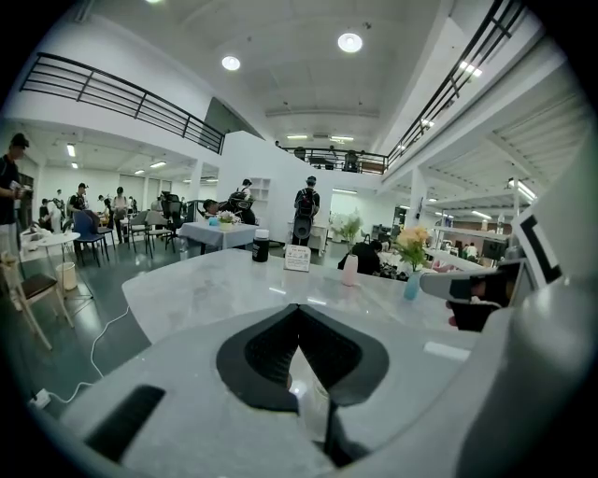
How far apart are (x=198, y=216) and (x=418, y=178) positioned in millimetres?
5197

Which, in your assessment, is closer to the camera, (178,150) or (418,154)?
(418,154)

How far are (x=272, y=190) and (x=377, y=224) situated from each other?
13.329 feet

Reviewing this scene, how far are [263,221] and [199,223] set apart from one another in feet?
7.701

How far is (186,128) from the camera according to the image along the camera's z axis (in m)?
2.752

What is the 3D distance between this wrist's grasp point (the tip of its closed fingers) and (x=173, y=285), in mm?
486

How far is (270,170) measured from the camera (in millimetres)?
3775

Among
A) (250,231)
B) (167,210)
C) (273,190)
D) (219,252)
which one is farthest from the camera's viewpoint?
(273,190)

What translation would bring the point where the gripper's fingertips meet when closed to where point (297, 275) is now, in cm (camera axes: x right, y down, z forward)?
(-1.2, 12.1, 48.7)

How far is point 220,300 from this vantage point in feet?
1.154

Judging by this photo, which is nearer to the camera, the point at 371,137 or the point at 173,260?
the point at 173,260

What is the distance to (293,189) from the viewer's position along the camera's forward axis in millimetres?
3772

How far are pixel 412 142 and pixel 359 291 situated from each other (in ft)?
14.592

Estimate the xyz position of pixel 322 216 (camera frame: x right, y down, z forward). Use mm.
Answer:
(660, -533, 3797)

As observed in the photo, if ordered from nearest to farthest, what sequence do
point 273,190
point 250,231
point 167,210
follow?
point 250,231, point 167,210, point 273,190

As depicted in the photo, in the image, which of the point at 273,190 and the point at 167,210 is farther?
the point at 273,190

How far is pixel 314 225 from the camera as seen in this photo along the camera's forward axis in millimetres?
3551

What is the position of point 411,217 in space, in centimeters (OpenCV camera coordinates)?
(230.7, -37.9, 243.0)

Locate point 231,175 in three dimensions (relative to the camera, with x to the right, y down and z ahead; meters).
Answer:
(-2.090, -1.857, 3.967)

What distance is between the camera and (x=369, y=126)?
5.099m

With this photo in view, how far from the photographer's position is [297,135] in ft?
21.356

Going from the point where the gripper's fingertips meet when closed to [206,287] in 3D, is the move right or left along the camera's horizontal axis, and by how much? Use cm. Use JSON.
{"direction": "left", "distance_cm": 30.2}

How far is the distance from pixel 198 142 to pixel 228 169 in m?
1.292

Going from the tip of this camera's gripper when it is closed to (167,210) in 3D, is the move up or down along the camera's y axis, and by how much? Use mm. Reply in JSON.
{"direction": "up", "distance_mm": 621}

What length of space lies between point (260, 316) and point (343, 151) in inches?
236.89

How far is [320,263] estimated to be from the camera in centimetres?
297.2

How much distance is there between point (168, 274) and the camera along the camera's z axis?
396 mm
